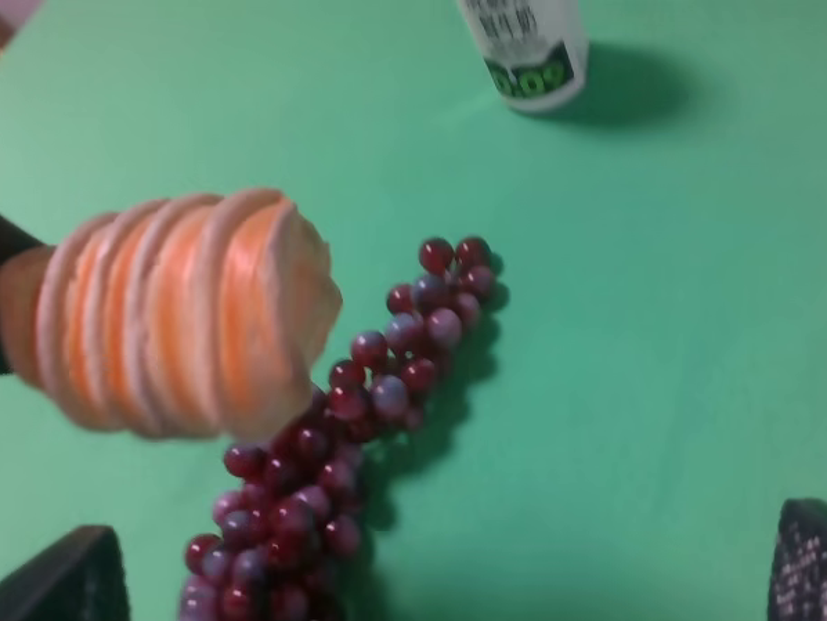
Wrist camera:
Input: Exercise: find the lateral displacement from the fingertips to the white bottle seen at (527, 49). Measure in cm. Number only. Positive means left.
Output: -5.6
